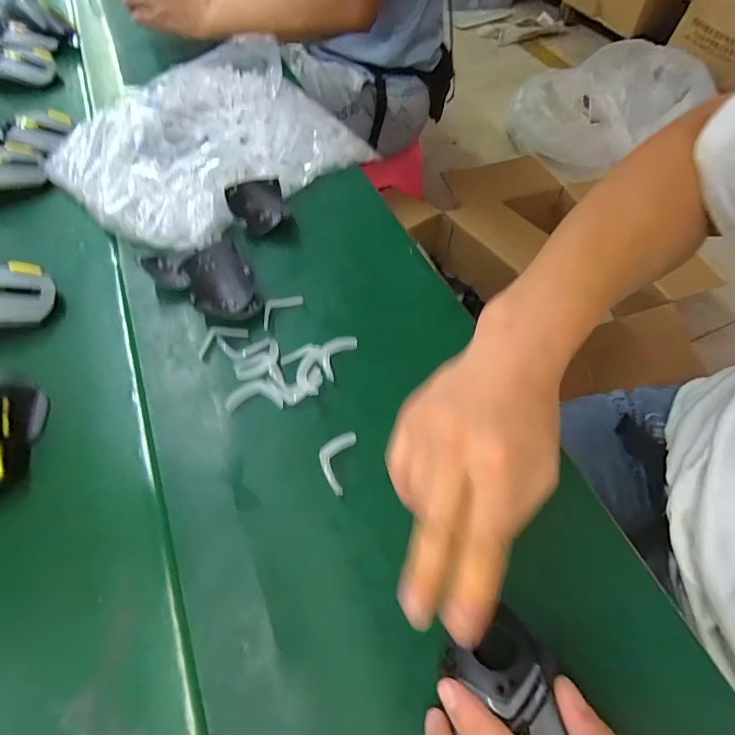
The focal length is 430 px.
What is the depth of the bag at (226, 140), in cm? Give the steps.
Edge pixels: (47, 170), (374, 152)
Actual size ≈ 39.3 cm
Size in the image = √((374 − 47)² + (170 − 152)²) = 327 px
Distance from the camera = focal length × actual size / size in the image = 430 × 39.3 / 327 = 51.7 cm
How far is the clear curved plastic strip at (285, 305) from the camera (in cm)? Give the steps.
Edge pixels: (263, 328), (303, 297)
Actual size ≈ 4.9 cm
Size in the image = √((303 − 263)² + (328 − 297)²) = 51 px
Distance from the camera = focal length × actual size / size in the image = 430 × 4.9 / 51 = 41.3 cm
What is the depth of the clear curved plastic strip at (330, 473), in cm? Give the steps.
Edge pixels: (353, 431), (337, 496)
Actual size ≈ 5.2 cm
Size in the image = √((353 − 337)² + (496 − 431)²) = 67 px
Distance from the camera = focal length × actual size / size in the image = 430 × 5.2 / 67 = 33.4 cm
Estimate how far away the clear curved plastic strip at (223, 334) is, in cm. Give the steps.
Edge pixels: (198, 356), (248, 331)
Actual size ≈ 5.2 cm
Size in the image = √((248 − 198)² + (356 − 331)²) = 56 px
Distance from the camera = focal length × actual size / size in the image = 430 × 5.2 / 56 = 39.9 cm
